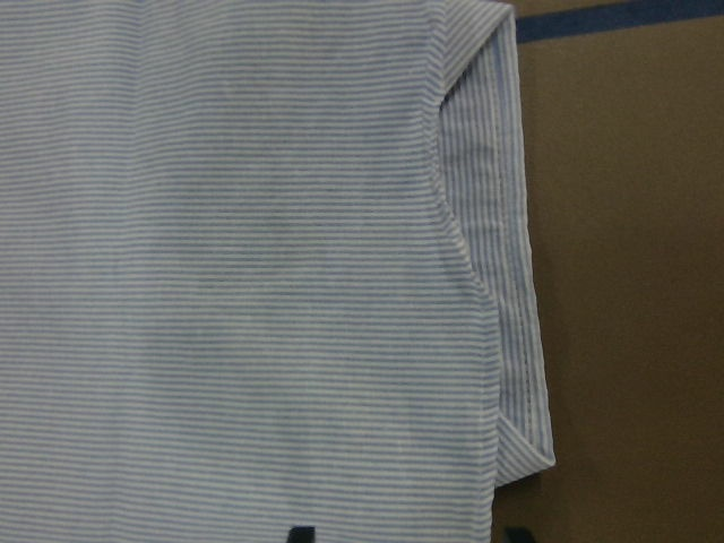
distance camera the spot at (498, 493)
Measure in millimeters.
About 191mm
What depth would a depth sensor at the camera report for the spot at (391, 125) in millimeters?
About 196mm
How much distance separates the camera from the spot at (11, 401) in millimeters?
About 209mm
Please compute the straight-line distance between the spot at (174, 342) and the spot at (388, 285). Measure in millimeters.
About 84mm
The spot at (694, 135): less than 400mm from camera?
Yes
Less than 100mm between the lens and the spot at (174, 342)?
No
